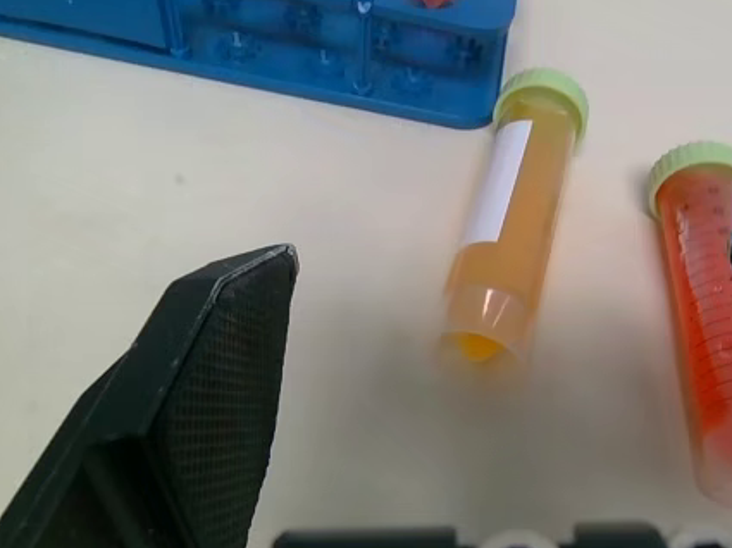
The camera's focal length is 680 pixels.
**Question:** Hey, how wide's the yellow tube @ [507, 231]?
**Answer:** Around 2.5 centimetres across.

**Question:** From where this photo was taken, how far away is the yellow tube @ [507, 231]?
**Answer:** Its depth is about 19.1 centimetres.

